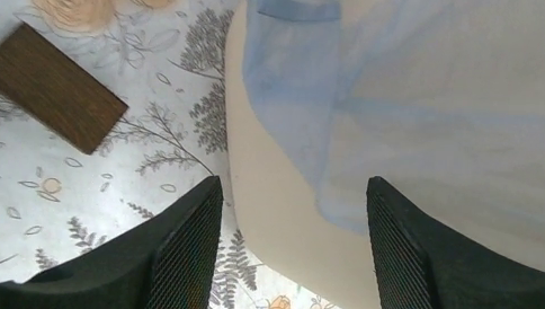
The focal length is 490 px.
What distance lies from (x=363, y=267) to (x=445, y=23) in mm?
106

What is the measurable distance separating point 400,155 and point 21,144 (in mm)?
173

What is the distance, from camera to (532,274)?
73 mm

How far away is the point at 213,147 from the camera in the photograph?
28.4 centimetres

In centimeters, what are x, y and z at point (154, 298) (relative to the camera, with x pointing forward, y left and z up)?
(8.1, 1.9, -2.3)

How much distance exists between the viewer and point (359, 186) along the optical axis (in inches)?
6.68

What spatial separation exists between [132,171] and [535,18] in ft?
0.667

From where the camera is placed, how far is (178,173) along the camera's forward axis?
272 millimetres

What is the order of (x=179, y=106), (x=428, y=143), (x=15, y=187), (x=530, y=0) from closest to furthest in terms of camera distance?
(x=530, y=0) < (x=428, y=143) < (x=15, y=187) < (x=179, y=106)

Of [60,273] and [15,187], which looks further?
[15,187]

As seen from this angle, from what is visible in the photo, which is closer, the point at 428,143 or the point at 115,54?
the point at 428,143

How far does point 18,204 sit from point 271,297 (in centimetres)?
15.9

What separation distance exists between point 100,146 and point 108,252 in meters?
0.168

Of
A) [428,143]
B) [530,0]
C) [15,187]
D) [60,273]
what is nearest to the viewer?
[60,273]

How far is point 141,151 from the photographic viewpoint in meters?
0.260

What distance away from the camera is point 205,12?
27.4 cm

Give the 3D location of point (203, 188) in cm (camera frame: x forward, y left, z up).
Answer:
(13.4, 1.9, -0.9)

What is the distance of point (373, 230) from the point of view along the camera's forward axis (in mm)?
132

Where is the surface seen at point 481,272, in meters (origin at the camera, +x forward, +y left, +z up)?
(0.074, -0.032, -0.018)

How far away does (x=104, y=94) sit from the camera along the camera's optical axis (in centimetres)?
23.2

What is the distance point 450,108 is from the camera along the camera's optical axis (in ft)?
0.456

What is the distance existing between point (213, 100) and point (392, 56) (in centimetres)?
14.9

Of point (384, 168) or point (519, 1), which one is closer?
point (519, 1)
